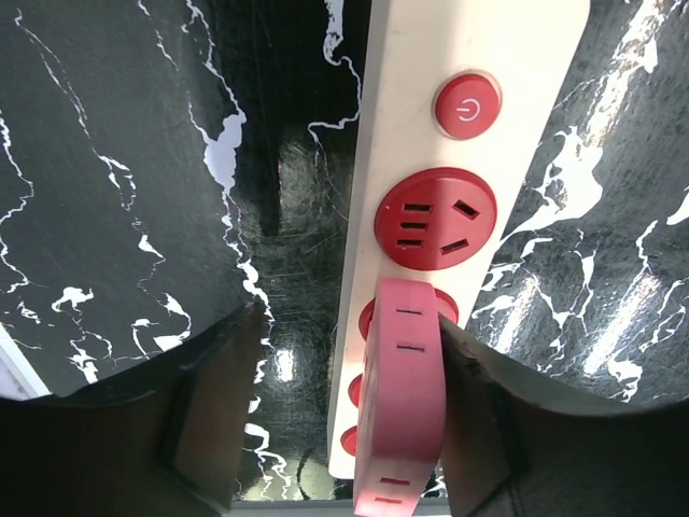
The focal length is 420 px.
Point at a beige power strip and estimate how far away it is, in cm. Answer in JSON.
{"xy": [431, 65], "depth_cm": 9.5}
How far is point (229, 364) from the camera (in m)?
0.112
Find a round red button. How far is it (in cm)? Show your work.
Pixel: (468, 105)
Edge pixels: (446, 83), (489, 126)
Span in pixels = √((489 - 446)² + (126 - 83)²) = 61 px
Real span ≈ 1.5 cm
Depth = focal length · real span / span in pixels = 420 · 1.5 / 61 = 10.3 cm
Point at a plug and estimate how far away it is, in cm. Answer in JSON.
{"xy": [401, 400], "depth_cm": 9.6}
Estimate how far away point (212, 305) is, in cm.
18.7
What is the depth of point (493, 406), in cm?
8.1
